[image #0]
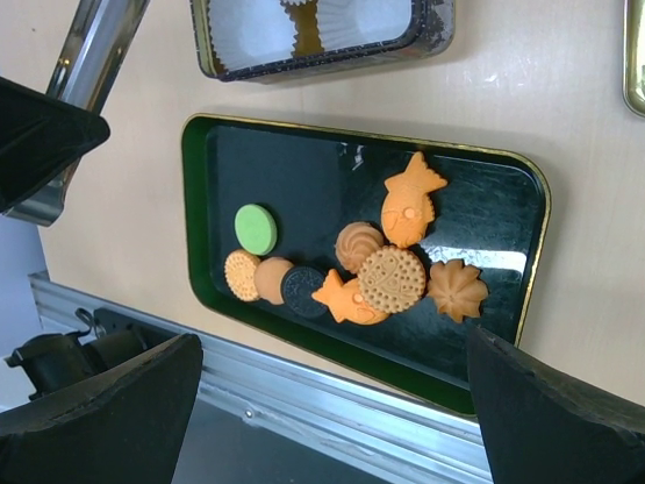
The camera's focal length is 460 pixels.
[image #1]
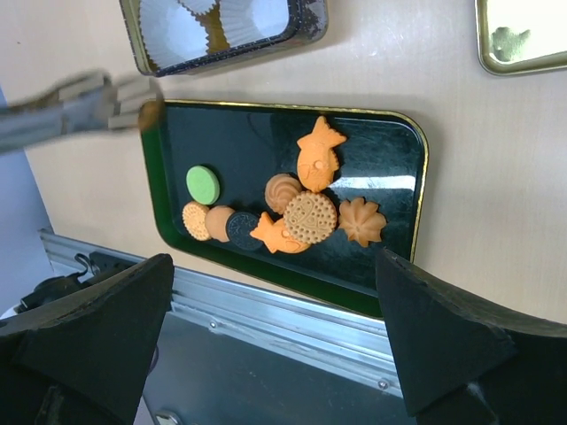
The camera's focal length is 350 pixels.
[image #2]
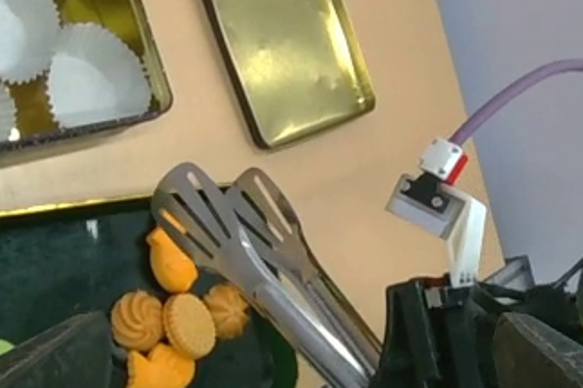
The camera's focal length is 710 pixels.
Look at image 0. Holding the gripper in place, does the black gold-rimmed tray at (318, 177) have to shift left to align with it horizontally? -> no
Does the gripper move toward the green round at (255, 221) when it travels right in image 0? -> no
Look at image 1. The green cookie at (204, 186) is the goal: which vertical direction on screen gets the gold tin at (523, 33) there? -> down
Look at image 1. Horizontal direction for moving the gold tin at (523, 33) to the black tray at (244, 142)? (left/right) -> left
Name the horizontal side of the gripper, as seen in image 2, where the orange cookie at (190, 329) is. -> left
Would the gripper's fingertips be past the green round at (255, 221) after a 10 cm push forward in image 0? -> no
